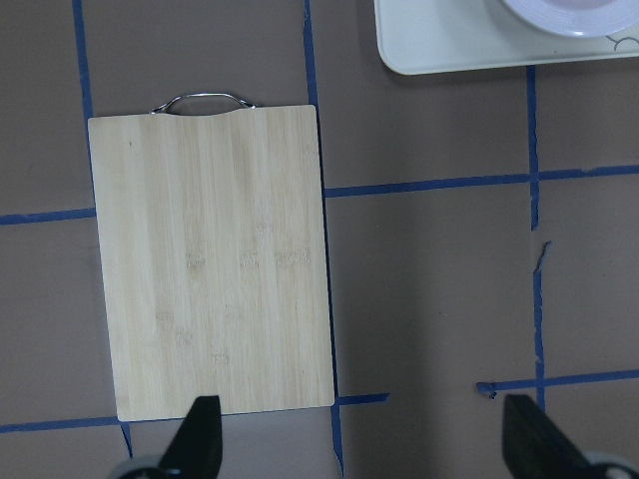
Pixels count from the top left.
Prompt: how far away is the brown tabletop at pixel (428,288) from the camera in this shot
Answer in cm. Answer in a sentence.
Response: The brown tabletop at pixel (428,288) appears at a camera distance of 52.2 cm.

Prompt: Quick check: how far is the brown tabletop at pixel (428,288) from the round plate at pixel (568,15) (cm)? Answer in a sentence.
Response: The round plate at pixel (568,15) lies at a distance from the brown tabletop at pixel (428,288) of about 33.4 cm.

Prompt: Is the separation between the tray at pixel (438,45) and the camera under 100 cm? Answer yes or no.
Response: yes

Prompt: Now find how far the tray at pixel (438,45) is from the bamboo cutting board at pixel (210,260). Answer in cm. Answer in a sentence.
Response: The distance separating the bamboo cutting board at pixel (210,260) and the tray at pixel (438,45) is roughly 34.0 cm.

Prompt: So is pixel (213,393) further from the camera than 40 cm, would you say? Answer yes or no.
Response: yes

